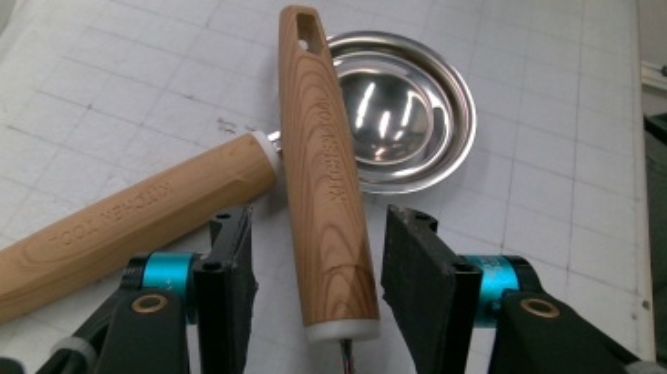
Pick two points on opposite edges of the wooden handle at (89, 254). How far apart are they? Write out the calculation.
Physical span ≈ 2.1 cm
Edges: (70, 216), (100, 276)
Apparent span = √((100 - 70)² + (276 - 216)²) = 67 px
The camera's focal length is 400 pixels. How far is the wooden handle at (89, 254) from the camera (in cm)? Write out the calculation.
Distance = focal length · physical span / apparent span = 400 · 2.1 / 67 = 12.5 cm
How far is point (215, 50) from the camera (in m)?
0.174
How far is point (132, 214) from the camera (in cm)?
12.1
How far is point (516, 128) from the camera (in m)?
0.163
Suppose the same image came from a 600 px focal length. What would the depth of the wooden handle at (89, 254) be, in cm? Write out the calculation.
Distance = focal length · physical span / apparent span = 600 · 2.1 / 67 = 18.8 cm
